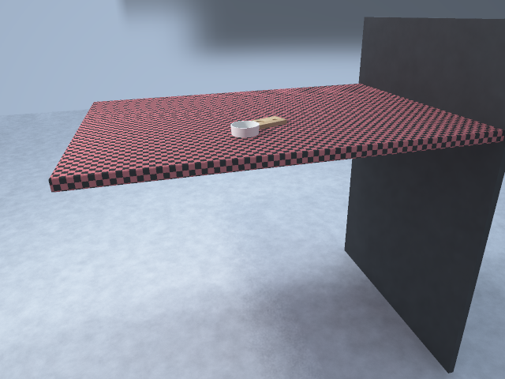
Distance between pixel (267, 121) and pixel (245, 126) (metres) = 0.07
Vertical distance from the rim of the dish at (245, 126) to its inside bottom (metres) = 0.02
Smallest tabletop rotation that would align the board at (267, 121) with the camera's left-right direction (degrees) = 35
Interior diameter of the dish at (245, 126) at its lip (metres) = 0.07
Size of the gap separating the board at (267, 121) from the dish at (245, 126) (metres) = 0.01
